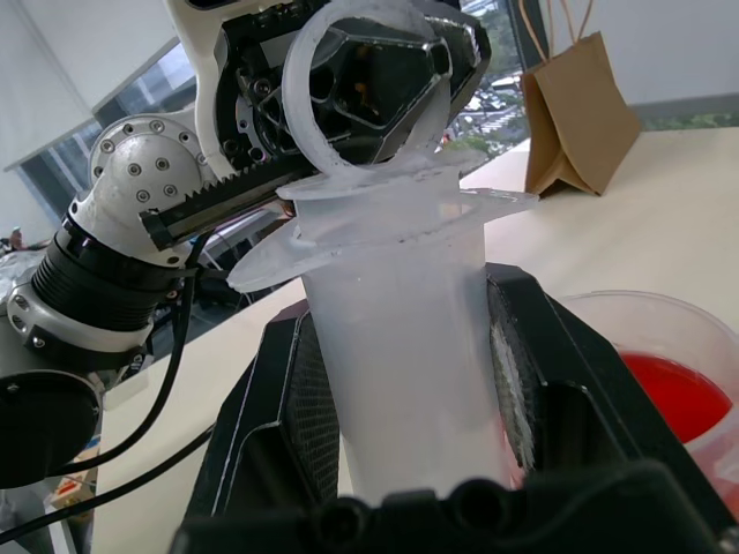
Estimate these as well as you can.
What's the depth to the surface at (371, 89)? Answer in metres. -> 0.102 m
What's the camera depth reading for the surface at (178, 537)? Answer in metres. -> 0.055 m
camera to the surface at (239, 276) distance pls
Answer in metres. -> 0.081 m
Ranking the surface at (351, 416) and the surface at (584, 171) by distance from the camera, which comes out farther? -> The surface at (584, 171)
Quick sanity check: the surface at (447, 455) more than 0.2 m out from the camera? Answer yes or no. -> No
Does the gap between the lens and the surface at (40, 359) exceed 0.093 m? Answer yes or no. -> Yes
